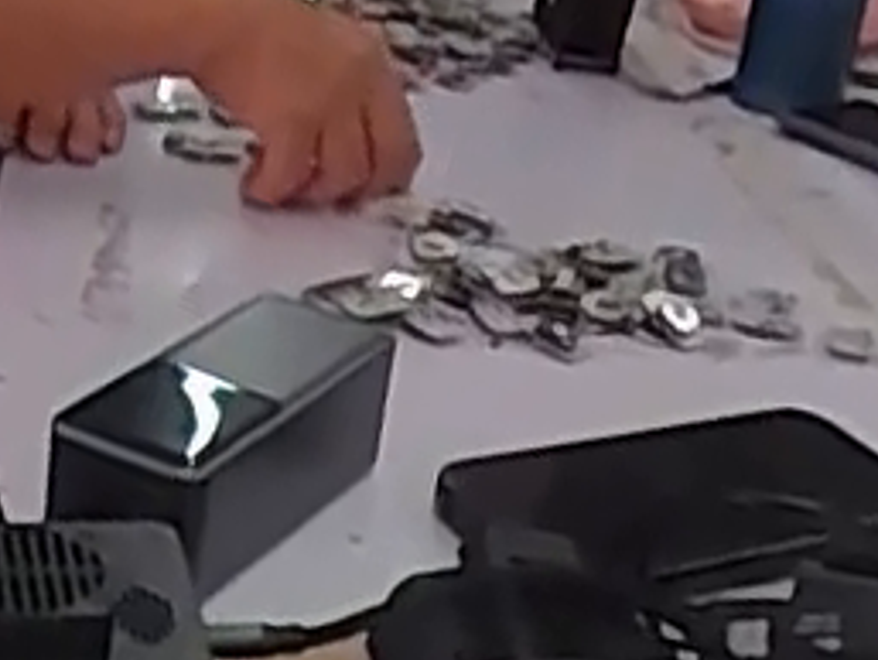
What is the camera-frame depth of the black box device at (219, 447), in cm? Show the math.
Opposite edges: (50, 520), (329, 309)
True size across the view ~ 10.9 cm
Size in the image = sqrt((329 - 50)**2 + (520 - 309)**2) = 350 px
Focal length ~ 1920 px
Distance = focal length * true size / size in the image = 1920 * 10.9 / 350 = 59.8 cm
